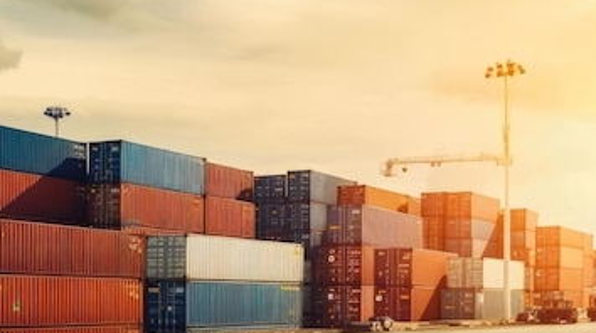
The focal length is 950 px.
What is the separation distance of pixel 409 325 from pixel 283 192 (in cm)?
1275

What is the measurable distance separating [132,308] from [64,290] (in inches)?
217

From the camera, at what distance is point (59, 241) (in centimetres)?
4340

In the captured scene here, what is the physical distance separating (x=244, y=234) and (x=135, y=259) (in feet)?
40.4

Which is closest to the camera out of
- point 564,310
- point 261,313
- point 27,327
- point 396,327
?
point 27,327

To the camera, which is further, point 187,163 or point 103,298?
point 187,163

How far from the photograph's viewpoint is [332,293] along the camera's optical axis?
218ft

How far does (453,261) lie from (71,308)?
3977 centimetres

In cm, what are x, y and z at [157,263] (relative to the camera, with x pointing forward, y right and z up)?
(4856, -719, -495)

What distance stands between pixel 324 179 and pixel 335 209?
2376mm

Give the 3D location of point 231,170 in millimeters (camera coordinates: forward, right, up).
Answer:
(60659, -4254, -272)

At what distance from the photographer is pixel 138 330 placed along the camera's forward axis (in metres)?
48.5

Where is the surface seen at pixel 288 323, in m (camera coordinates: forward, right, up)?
(57.06, -0.55, -9.47)

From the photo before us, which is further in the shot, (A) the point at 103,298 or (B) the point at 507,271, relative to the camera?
(B) the point at 507,271

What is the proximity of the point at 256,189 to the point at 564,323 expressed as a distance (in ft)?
98.7

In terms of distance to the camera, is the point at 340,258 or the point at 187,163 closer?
the point at 187,163

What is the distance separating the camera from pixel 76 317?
4381 centimetres

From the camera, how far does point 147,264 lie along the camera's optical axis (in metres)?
48.8

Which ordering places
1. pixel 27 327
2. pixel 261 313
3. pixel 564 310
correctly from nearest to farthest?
pixel 27 327
pixel 261 313
pixel 564 310

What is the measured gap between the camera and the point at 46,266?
42511mm

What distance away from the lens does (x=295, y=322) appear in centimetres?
5787

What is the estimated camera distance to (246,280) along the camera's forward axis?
175 ft

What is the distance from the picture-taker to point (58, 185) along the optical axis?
4952 centimetres
